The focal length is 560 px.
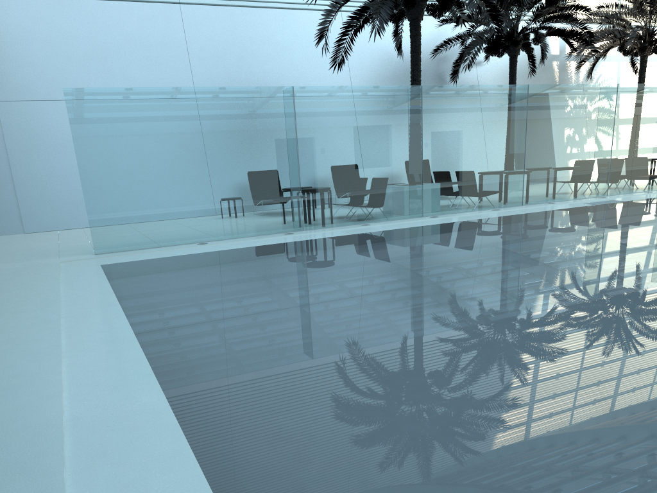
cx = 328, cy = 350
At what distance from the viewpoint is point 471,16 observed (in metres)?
17.3

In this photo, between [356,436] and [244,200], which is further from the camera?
[244,200]

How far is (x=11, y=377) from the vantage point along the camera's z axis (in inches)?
154

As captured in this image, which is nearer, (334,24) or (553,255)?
(553,255)

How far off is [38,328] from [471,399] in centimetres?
401

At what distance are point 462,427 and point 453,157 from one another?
10.6 metres

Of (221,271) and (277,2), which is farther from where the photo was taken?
(277,2)

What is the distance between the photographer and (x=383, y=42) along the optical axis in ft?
59.4

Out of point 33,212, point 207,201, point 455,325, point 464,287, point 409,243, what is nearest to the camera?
point 455,325

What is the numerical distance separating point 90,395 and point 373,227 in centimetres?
851

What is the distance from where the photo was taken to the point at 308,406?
3252 millimetres

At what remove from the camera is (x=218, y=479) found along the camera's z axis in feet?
8.36

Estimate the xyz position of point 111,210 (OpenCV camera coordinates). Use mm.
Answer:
(-3745, -2420, 9644)

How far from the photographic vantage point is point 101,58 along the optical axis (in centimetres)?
1485

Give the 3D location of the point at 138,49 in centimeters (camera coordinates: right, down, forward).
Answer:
(-517, -819, 1519)

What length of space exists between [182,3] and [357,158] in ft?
28.3

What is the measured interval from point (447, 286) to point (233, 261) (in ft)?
12.1

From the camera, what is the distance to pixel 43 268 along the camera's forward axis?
28.2 ft

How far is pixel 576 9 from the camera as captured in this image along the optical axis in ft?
54.7

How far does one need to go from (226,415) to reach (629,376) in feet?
7.95

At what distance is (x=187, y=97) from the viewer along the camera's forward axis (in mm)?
9674

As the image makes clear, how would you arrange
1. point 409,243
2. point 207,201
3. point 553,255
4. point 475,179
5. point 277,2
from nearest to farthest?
1. point 553,255
2. point 409,243
3. point 207,201
4. point 475,179
5. point 277,2

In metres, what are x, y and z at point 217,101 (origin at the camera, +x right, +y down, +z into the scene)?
(-1.96, -4.40, 9.90)
